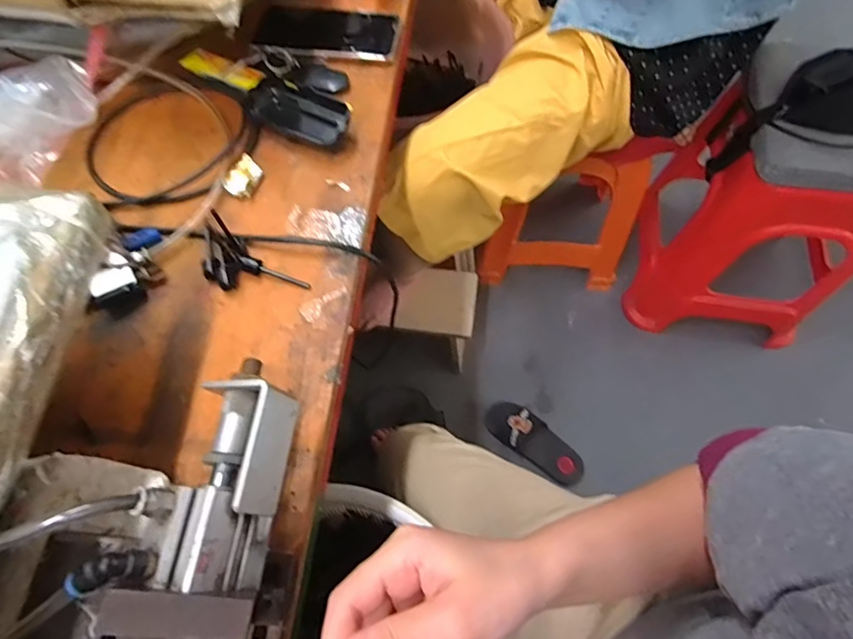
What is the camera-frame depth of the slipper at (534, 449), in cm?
105.4
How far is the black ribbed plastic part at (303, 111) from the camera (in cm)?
49.9
